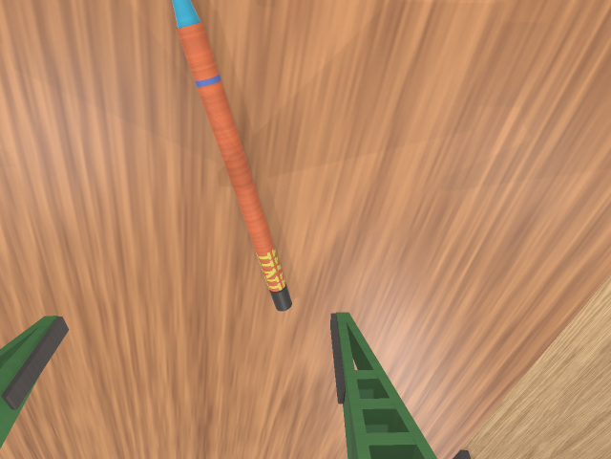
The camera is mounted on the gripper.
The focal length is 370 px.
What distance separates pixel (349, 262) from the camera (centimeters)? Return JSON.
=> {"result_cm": 15.1}
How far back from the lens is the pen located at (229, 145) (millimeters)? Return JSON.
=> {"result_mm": 116}
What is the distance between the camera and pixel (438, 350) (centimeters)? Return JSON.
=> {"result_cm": 18.2}
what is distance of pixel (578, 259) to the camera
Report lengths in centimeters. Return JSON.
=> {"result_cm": 14.9}
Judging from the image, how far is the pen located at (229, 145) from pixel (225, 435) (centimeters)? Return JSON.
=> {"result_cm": 19.3}
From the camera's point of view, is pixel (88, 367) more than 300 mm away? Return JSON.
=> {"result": false}
